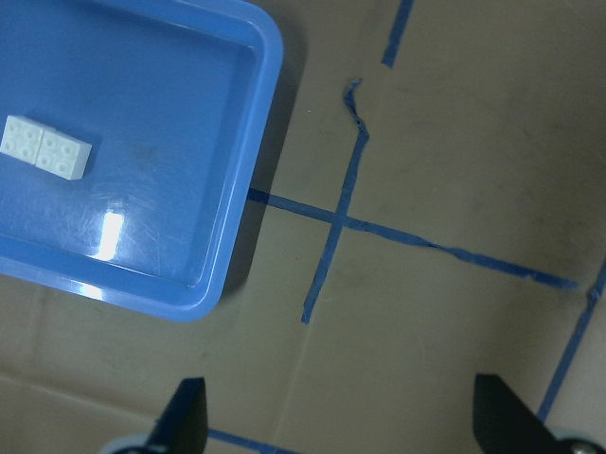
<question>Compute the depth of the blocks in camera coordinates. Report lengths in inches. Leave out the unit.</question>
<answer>14.4</answer>
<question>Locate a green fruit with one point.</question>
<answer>Not visible.</answer>
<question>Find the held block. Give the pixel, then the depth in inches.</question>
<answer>Not in frame.</answer>
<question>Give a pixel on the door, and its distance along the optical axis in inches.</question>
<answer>No door visible.</answer>
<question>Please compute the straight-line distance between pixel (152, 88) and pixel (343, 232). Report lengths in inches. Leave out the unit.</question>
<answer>8.1</answer>
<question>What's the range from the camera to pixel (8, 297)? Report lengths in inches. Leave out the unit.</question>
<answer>16.2</answer>
